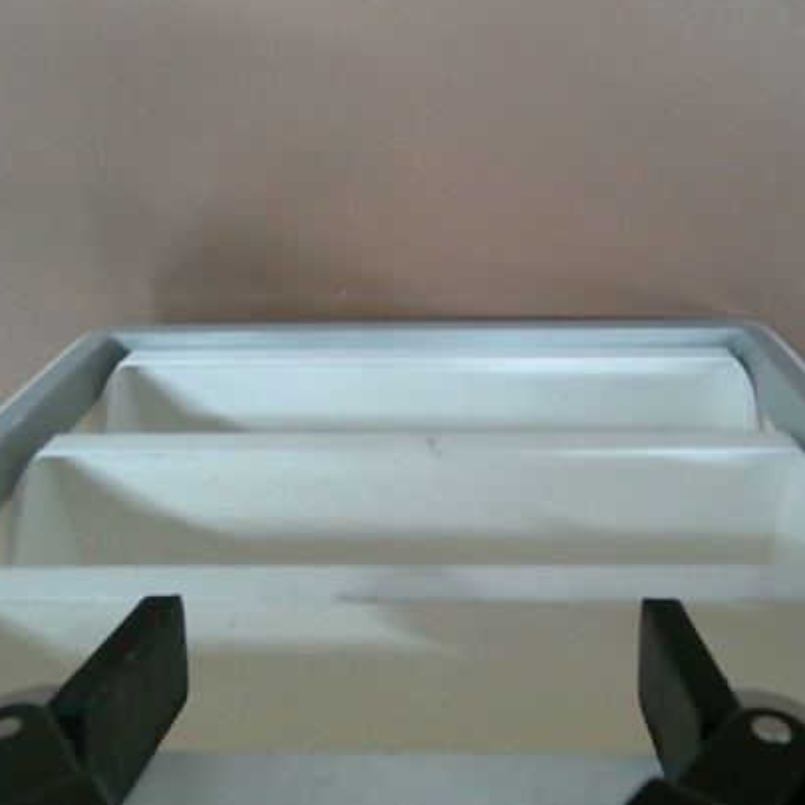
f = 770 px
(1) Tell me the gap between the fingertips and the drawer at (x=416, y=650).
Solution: Looks like 3.1 centimeters.
